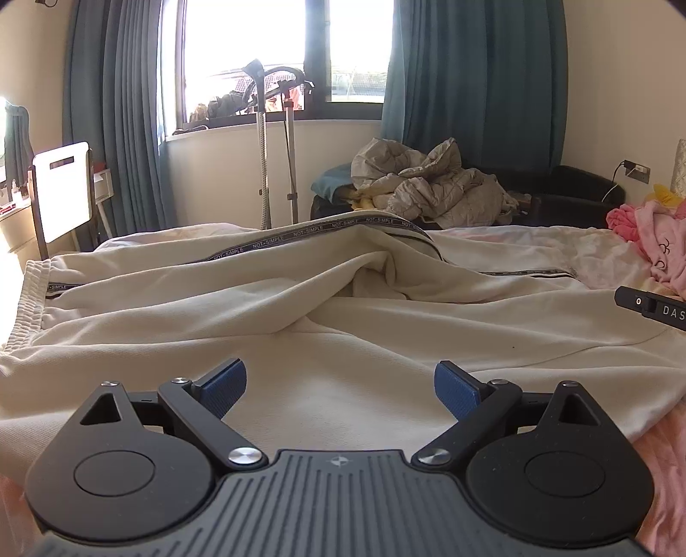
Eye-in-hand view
> From where this photo was taken, how far away is the spot at pixel column 584, row 100?
A) 0.90 m
B) 1.28 m
B) 1.28 m
> Depth reading at the spot at pixel column 358, row 91?
A) 0.80 m
B) 1.59 m
B) 1.59 m
> Please estimate how far the spot at pixel column 358, row 91 lies from the spot at pixel column 549, row 81.
A) 1.78 m
B) 0.61 m
C) 1.25 m
D) 0.87 m
C) 1.25 m
> Is it the spot at pixel column 512, row 57 or the spot at pixel column 376, row 429 that's closer to the camera?
A) the spot at pixel column 376, row 429
B) the spot at pixel column 512, row 57
A) the spot at pixel column 376, row 429
> For this image, determine the depth of the spot at pixel column 549, row 81.
A) 1.38 m
B) 1.96 m
C) 2.77 m
A) 1.38 m
> how far away is the spot at pixel column 100, row 152 from the camera in this shot
A) 2.43 m
B) 1.33 m
B) 1.33 m
> depth of the spot at pixel column 123, row 231
A) 0.85 m
B) 1.55 m
B) 1.55 m
